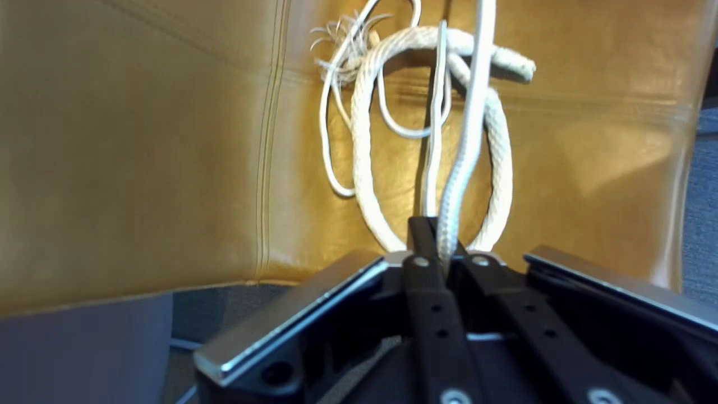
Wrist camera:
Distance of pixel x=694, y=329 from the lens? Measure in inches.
3.8 in

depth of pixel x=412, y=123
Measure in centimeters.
40.7 cm

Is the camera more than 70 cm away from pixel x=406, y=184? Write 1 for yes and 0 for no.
0

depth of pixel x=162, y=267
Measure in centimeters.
29.4 cm

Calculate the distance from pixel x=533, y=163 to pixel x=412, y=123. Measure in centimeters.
12.3 cm

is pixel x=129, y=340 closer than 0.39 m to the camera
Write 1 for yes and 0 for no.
0

